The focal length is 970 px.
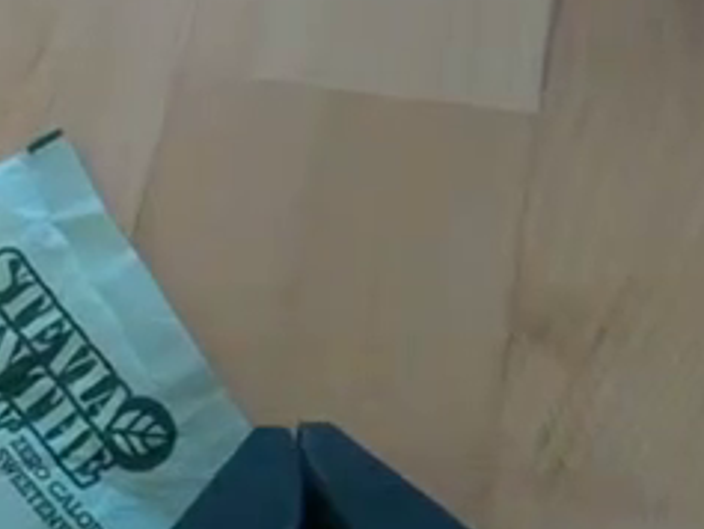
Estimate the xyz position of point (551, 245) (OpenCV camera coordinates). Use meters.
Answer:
(0.021, -0.002, 0.113)

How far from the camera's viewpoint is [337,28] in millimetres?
122

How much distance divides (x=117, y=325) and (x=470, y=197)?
0.141ft

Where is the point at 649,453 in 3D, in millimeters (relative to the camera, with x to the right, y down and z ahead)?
(30, 20, 106)

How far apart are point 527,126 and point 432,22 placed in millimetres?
18

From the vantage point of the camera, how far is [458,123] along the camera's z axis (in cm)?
11.8

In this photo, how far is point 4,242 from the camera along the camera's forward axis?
109mm

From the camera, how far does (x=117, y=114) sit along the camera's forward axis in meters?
0.116

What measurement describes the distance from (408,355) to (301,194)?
0.074ft

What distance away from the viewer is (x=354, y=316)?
10.9cm

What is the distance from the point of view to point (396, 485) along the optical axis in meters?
0.089

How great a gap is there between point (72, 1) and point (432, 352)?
0.064 m

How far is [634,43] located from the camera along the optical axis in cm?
12.2

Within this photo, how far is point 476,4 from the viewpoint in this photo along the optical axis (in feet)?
0.405

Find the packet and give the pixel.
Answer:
(212, 462)
